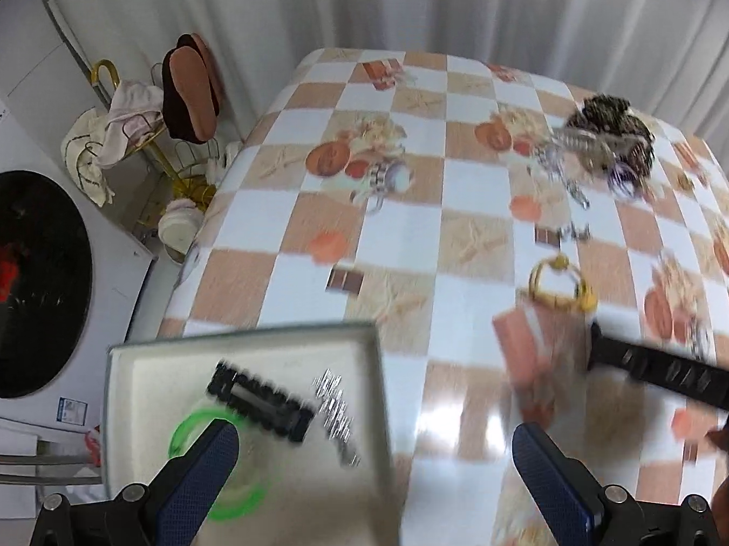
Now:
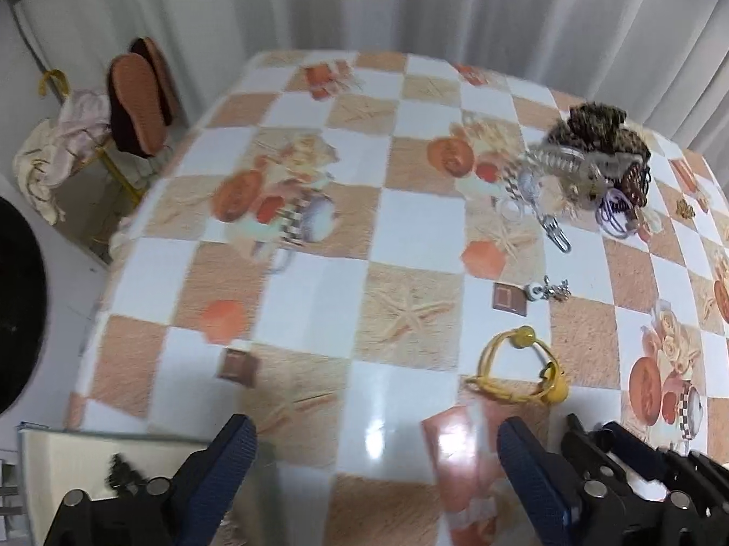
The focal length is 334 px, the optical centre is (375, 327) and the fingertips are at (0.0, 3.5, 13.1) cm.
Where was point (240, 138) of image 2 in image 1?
[319, 117]
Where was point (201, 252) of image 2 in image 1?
[302, 199]
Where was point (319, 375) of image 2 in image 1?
[411, 285]
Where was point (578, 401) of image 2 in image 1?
[605, 313]
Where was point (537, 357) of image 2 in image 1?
[572, 278]
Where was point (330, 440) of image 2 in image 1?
[424, 332]
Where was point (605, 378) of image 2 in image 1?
[624, 298]
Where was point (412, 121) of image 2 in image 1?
[459, 108]
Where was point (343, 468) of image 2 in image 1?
[435, 353]
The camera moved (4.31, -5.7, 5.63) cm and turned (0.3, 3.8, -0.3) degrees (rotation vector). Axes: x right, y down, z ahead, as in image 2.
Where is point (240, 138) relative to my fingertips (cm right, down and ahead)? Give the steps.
Same point in image 1: (319, 117)
Lens distortion: too large to triangulate
Estimated depth ≈ 24.9 cm
Right of the camera ≈ -12.2 cm
Down from the camera ≈ -17.1 cm
Offset = (right, down, depth) − fingertips = (-12.2, -17.1, 24.9) − (0.0, 3.5, 13.1) = (-12.2, -20.6, 11.8) cm
Would the fingertips close on that exact spot? no
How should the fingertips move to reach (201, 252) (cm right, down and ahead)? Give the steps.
Same point in image 1: (302, 199)
Lens distortion: too large to triangulate
Estimated depth ≈ 20.9 cm
Right of the camera ≈ -12.3 cm
Down from the camera ≈ -5.3 cm
Offset = (right, down, depth) − fingertips = (-12.3, -5.3, 20.9) − (0.0, 3.5, 13.1) = (-12.3, -8.8, 7.8) cm
Would the fingertips close on that exact spot? no
